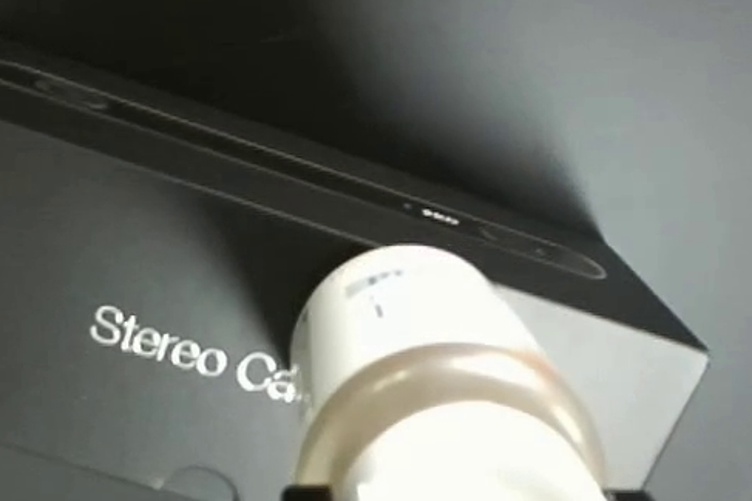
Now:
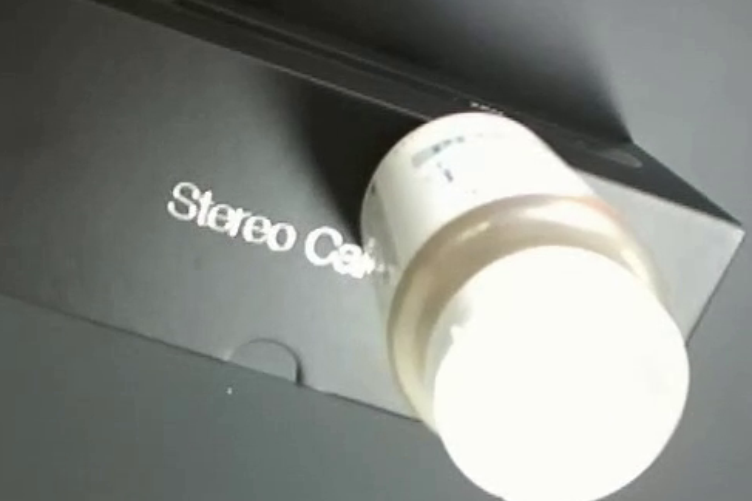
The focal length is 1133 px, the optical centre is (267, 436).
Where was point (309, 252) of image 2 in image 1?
[241, 378]
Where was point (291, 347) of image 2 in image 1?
[225, 475]
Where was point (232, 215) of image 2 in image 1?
[158, 340]
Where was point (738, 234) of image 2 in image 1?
[703, 359]
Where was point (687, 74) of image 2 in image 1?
[660, 173]
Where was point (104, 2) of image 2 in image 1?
[17, 122]
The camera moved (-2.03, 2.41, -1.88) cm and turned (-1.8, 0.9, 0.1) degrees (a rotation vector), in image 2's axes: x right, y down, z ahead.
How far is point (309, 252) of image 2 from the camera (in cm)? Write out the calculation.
Same point in image 1: (241, 378)
Lens distortion: small
Without the rotation = (241, 378) rotated by (1.8, -0.9, -0.1) degrees = (223, 342)
Parallax in y = 342 - 252 = 90 px
Pixels from centre = 342 - 436 = -94 px
Depth = (focal length * move down - pixels from centre * move ahead) / parallax = (1133 * 2.41 - (-94) * (-1.88)) / 90 = (2730.53 - 176.72) / 90 = 2553.81 / 90 = 28.4 cm
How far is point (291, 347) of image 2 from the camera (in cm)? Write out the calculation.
Same point in image 1: (225, 475)
Lens distortion: small
Without the rotation = (225, 475) rotated by (1.8, -0.9, -0.1) degrees = (207, 439)
Parallax in y = 439 - 347 = 92 px
Pixels from centre = 439 - 436 = 3 px
Depth = (focal length * move down - pixels from centre * move ahead) / parallax = (1133 * 2.41 - 3 * (-1.88)) / 92 = (2730.53 - (-5.64)) / 92 = 2736.17 / 92 = 29.7 cm
